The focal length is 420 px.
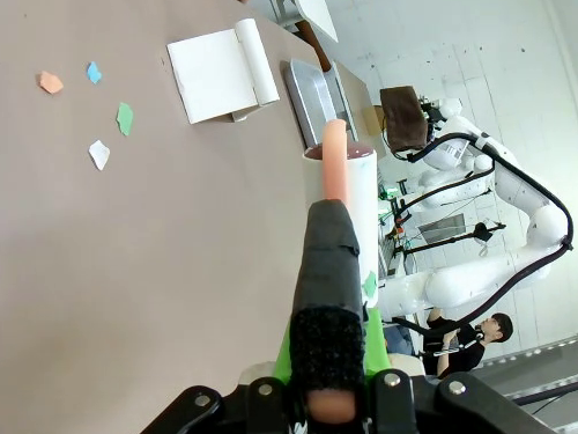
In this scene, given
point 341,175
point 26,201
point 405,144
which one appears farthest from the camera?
point 405,144

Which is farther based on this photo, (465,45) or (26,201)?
(465,45)

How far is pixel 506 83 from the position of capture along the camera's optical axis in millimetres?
3582

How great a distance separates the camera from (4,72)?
241 millimetres

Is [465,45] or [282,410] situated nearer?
[282,410]

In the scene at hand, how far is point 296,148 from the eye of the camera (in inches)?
32.20

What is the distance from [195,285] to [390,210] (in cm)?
217.3

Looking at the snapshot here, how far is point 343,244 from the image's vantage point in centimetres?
14.0

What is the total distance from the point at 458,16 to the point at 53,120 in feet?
14.176

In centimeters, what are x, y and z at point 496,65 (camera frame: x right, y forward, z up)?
(202.6, 359.9, 152.6)

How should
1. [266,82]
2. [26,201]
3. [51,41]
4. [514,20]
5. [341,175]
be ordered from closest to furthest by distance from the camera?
[341,175] < [26,201] < [51,41] < [266,82] < [514,20]

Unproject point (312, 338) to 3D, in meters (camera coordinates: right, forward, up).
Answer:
(0.006, 0.106, -0.032)

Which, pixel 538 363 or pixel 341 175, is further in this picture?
pixel 538 363

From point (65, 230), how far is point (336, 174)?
0.208m

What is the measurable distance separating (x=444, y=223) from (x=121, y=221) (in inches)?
116.43

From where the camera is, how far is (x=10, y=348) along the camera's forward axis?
20.9cm

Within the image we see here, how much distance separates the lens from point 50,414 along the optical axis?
21.8cm

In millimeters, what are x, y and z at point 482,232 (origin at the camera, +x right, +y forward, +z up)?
(1332, 2662, -98)

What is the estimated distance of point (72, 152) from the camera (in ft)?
0.979

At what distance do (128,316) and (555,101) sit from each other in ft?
14.000

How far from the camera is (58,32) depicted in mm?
297

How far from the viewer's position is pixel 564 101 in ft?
10.956

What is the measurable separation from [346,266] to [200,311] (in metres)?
0.312
